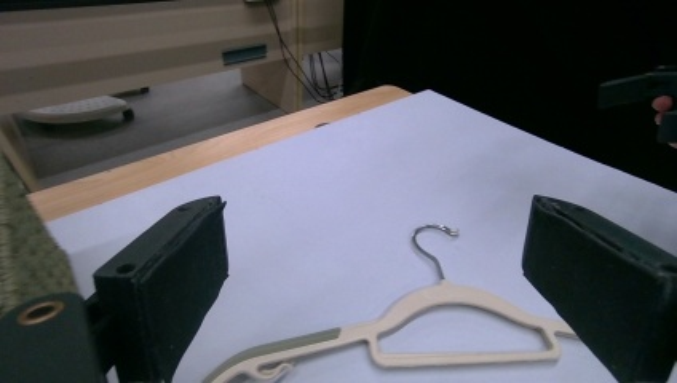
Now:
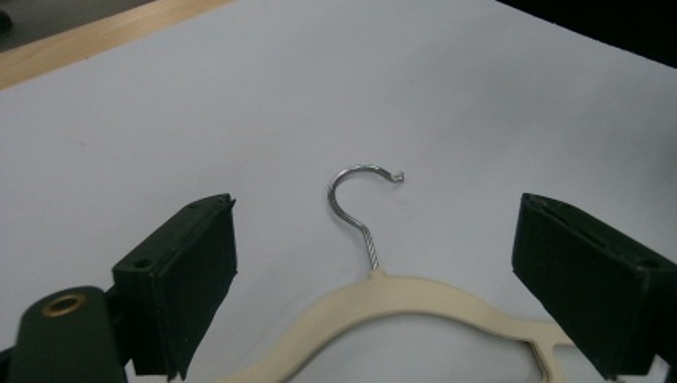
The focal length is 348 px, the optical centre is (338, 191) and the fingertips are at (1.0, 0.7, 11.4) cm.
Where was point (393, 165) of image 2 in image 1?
[452, 226]
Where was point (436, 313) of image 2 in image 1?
[481, 306]
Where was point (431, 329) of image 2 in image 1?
[478, 315]
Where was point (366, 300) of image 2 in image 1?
[438, 294]
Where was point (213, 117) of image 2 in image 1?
[336, 188]
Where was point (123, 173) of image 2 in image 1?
[288, 215]
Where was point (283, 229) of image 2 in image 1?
[384, 254]
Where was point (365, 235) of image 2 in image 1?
[435, 262]
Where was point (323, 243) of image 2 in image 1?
[409, 264]
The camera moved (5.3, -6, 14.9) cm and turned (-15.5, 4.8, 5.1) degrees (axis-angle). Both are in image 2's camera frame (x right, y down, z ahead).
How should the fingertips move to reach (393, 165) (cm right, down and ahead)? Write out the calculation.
In image 1: (452, 226)
Lens distortion: small
Corrected for the turn = (452, 226) rotated by (15.5, -4.8, -5.1) degrees = (420, 123)
Parallax in y = 123 - 165 = -42 px
Pixels from centre = 123 - 191 = -68 px
Depth = (focal length · move down - pixels from centre · move ahead) / parallax = (348 · (-6) - (-68) · 14.9) / (-42) = (-2088 - (-1013.2)) / (-42) = -1074.8 / (-42) = 25.6 cm
Right of the camera = (x - centre x) · depth / focal length = (393 - 338) · 25.6 / 348 = 4.0 cm
Down from the camera = (y - centre y) · depth / focal length = (165 - 191) · 25.6 / 348 = -1.9 cm
Offset = (right, down, depth) - fingertips = (4.0, -1.9, 25.6) - (1.0, 0.7, 11.4) = (3.0, -2.6, 14.2) cm
Between the fingers? no
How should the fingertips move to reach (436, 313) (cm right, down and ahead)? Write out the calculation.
In image 1: (481, 306)
Lens distortion: small
Corrected for the turn = (481, 306) rotated by (15.5, -4.8, -5.1) degrees = (447, 195)
Parallax in y = 195 - 313 = -118 px
Pixels from centre = 195 - 191 = 4 px
Depth = (focal length · move down - pixels from centre · move ahead) / parallax = (348 · (-6) - 4 · 14.9) / (-118) = (-2088 - 59.6) / (-118) = -2147.6 / (-118) = 18.2 cm
Right of the camera = (x - centre x) · depth / focal length = (436 - 338) · 18.2 / 348 = 5.1 cm
Down from the camera = (y - centre y) · depth / focal length = (313 - 191) · 18.2 / 348 = 6.4 cm
Offset = (right, down, depth) - fingertips = (5.1, 6.4, 18.2) - (1.0, 0.7, 11.4) = (4.1, 5.7, 6.8) cm
Between the fingers? no
